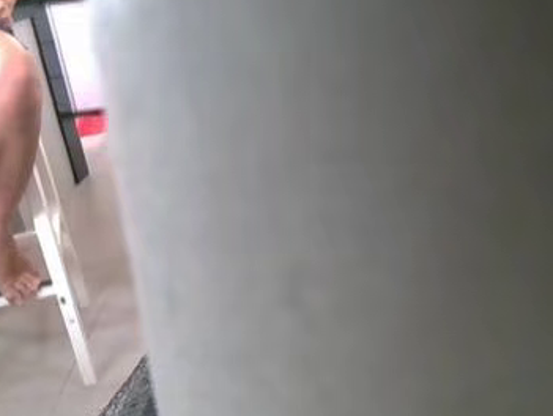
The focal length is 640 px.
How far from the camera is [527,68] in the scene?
45 mm

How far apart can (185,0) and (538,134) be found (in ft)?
0.095

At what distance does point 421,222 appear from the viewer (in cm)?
5.0

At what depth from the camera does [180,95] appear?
5.4cm

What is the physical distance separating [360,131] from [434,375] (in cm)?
2.2

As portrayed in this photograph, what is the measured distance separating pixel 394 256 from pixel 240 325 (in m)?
0.016

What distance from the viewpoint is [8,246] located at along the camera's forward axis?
1267 mm

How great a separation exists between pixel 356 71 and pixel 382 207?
0.011 metres

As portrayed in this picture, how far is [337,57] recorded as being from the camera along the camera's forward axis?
4.8cm

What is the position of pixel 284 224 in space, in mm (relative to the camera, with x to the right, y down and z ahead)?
(1, 1, 53)

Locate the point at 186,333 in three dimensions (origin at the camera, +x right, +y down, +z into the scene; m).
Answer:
(-0.009, 0.012, 0.061)

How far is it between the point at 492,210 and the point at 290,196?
0.052 feet

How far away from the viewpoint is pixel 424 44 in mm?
46

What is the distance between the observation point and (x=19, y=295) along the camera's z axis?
4.287 ft

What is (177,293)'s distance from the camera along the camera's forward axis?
2.39 inches

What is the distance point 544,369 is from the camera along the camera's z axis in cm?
5.2

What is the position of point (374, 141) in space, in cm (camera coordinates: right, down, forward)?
(0.8, -0.5, 4.9)

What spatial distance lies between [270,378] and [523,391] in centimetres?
2.2
